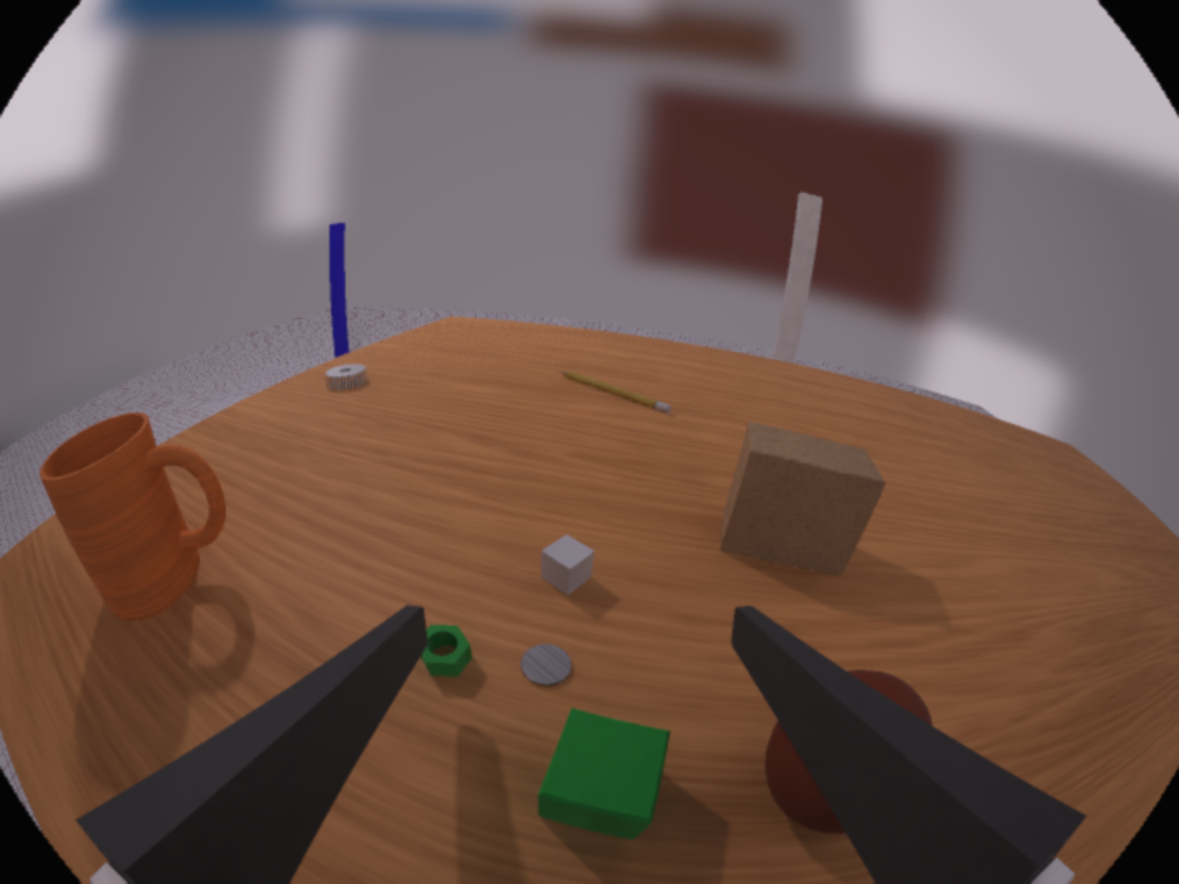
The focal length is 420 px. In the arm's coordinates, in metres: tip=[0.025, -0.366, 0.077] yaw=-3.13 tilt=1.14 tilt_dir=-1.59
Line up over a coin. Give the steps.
Coin: pixel (546, 665)
Going straight down, the gripper lands at: (573, 682)
Gap right in the image ≈ -0.012 m
Gap up in the image ≈ 0.006 m
Image right, in the arm's axes = (cos(yaw), sin(yaw)) = (cos(-3.13), sin(-3.13)) = (-1.000, -0.012)
Image up, in the arm's axes = (-sin(yaw), cos(yaw)) = (0.012, -1.000)
Move = gap right × image right + gap up × image up = -0.012 × (-1.000, -0.012) + 0.006 × (0.012, -1.000) = (0.012, -0.006) m
New position = tip + move = (0.025, -0.366) + (0.012, -0.006) = (0.037, -0.372) m
Length of the move = √(0.012² + (-0.006)²) = 0.013 m
Already lined up (within 0.02 m)? 0.013 < 0.02, so yes
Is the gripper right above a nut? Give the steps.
Nut: pixel (449, 639)
Going straight down, the gripper lands at: (573, 682)
Gap right in the image ≈ -0.052 m
Gap up in the image ≈ 0.013 m
Image right, in the arm's axes = (cos(yaw), sin(yaw)) = (cos(-3.13), sin(-3.13)) = (-1.000, -0.012)
Image up, in the arm's axes = (-sin(yaw), cos(yaw)) = (0.012, -1.000)
Move = gap right × image right + gap up × image up = -0.052 × (-1.000, -0.012) + 0.013 × (0.012, -1.000) = (0.052, -0.012) m
New position = tip + move = (0.025, -0.366) + (0.052, -0.012) = (0.077, -0.378) m
Length of the move = √(0.052² + (-0.012)²) = 0.053 m
Lined up (within 0.02 m)? 0.053 ≥ 0.02, so no
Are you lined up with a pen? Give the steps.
Pen: pixel (618, 392)
Going straight down, the gripper lands at: (573, 682)
Gap right in the image ≈ 0.041 m
Gap up in the image ≈ 0.326 m
Image right, in the arm's axes = (cos(yaw), sin(yaw)) = (cos(-3.13), sin(-3.13)) = (-1.000, -0.012)
Image up, in the arm's axes = (-sin(yaw), cos(yaw)) = (0.012, -1.000)
Move = gap right × image right + gap up × image up = 0.041 × (-1.000, -0.012) + 0.326 × (0.012, -1.000) = (-0.037, -0.326) m
New position = tip + move = (0.025, -0.366) + (-0.037, -0.326) = (-0.012, -0.692) m
Length of the move = √((-0.037)² + (-0.326)²) = 0.328 m
Lined up (within 0.02 m)? 0.328 ≥ 0.02, so no
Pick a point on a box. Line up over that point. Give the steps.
Box: pixel (799, 500)
Going straight down, the gripper lands at: (573, 682)
Gap right in the image ≈ 0.113 m
Gap up in the image ≈ 0.074 m
Image right, in the arm's axes = (cos(yaw), sin(yaw)) = (cos(-3.13), sin(-3.13)) = (-1.000, -0.012)
Image up, in the arm's axes = (-sin(yaw), cos(yaw)) = (0.012, -1.000)
Move = gap right × image right + gap up × image up = 0.113 × (-1.000, -0.012) + 0.074 × (0.012, -1.000) = (-0.112, -0.075) m
New position = tip + move = (0.025, -0.366) + (-0.112, -0.075) = (-0.087, -0.441) m
Length of the move = √((-0.112)² + (-0.075)²) = 0.135 m
Already lined up (within 0.02 m)? 0.135 ≥ 0.02, so no
